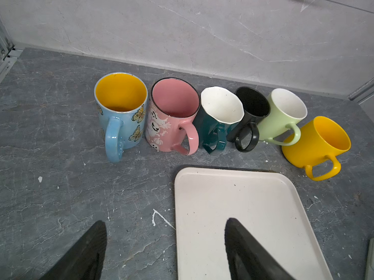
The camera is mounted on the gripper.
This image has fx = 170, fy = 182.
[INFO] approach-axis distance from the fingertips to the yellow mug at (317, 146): 23.5 centimeters
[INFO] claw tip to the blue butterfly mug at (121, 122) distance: 19.1 centimeters
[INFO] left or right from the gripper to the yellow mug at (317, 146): right
